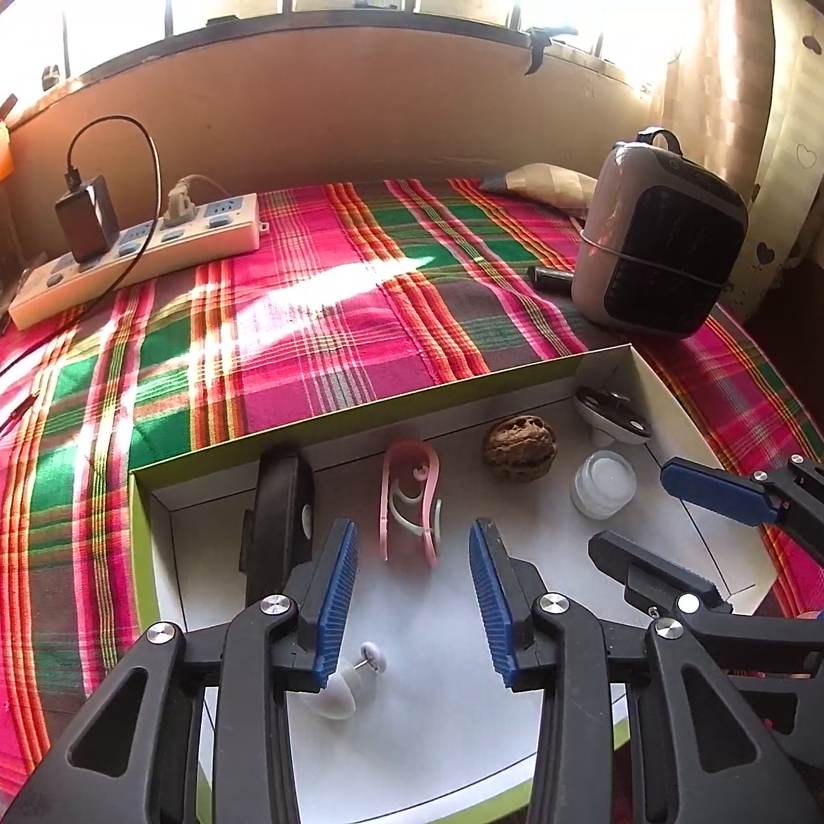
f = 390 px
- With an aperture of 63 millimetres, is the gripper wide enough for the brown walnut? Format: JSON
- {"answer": true}
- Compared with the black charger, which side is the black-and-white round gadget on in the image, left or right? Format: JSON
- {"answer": "right"}
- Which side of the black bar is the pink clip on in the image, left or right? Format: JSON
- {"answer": "right"}
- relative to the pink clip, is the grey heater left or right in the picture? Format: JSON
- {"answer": "right"}
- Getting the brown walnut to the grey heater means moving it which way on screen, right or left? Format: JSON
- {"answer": "right"}
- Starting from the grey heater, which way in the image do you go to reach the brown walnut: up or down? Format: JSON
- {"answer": "down"}
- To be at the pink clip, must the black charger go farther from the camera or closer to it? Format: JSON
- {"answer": "closer"}
